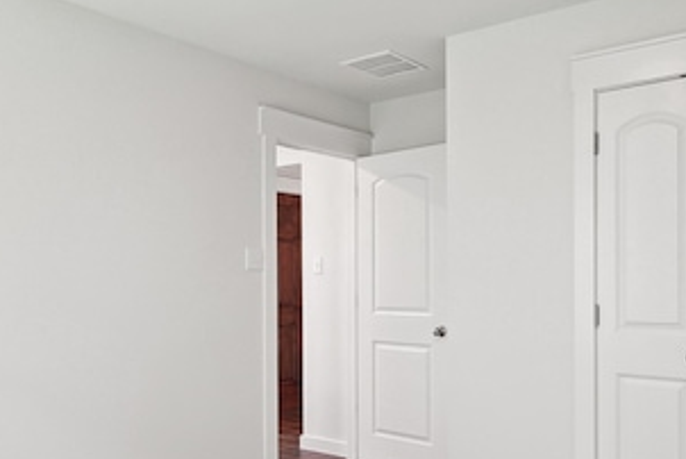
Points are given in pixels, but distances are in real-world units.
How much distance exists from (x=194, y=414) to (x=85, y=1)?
6.33ft

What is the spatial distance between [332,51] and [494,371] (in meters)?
1.79

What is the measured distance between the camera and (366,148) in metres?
4.64

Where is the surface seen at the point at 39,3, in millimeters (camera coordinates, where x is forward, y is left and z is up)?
(3088, 1222, 910)

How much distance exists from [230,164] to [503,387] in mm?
1803

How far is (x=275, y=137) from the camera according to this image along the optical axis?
13.2ft

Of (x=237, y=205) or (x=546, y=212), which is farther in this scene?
(x=237, y=205)

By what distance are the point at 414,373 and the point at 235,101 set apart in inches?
74.3

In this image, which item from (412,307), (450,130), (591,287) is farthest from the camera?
(412,307)

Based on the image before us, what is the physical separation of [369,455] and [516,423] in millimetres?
1629

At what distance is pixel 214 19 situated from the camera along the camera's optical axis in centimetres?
330

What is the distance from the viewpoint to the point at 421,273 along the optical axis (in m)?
4.21

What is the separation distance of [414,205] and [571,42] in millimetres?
1518

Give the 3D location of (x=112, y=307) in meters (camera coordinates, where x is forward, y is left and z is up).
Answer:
(3.23, 1.01, -0.36)

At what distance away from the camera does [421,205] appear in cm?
422

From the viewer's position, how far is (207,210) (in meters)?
3.66

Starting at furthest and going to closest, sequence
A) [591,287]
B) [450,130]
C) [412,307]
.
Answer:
1. [412,307]
2. [450,130]
3. [591,287]

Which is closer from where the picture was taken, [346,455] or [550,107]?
[550,107]

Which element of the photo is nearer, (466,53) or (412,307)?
(466,53)

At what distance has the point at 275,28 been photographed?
3378 mm

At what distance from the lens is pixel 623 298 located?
9.09ft

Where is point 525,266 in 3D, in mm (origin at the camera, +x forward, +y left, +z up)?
(3061, -813, -169)

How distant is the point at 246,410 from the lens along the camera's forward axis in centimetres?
377
